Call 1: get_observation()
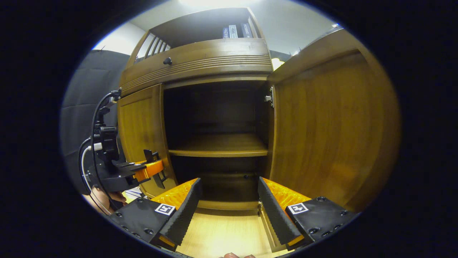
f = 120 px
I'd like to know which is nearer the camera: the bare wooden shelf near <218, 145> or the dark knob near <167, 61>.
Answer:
The dark knob
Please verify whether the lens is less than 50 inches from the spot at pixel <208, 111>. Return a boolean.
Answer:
True
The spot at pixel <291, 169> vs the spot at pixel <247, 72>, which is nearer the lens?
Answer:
The spot at pixel <291, 169>
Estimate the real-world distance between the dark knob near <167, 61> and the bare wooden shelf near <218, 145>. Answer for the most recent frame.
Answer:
About 13.4 inches
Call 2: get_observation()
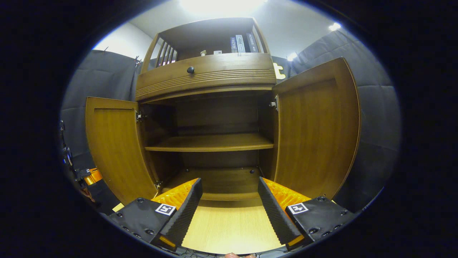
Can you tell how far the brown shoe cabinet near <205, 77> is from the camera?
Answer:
About 12.9 inches
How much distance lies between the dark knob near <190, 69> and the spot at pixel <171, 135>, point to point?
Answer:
About 19.0 inches
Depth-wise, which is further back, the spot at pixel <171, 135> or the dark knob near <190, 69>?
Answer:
The spot at pixel <171, 135>
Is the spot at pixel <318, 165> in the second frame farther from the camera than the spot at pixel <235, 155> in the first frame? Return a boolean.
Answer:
False
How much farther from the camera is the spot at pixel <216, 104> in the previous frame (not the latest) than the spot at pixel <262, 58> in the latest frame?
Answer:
10.8 inches
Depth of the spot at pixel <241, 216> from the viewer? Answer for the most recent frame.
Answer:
About 14.9 inches
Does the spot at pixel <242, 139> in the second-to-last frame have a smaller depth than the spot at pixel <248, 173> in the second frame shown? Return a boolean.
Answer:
True
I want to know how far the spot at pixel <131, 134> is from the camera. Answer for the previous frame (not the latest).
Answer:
About 11.4 inches
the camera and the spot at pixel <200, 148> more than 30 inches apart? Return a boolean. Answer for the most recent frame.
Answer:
False
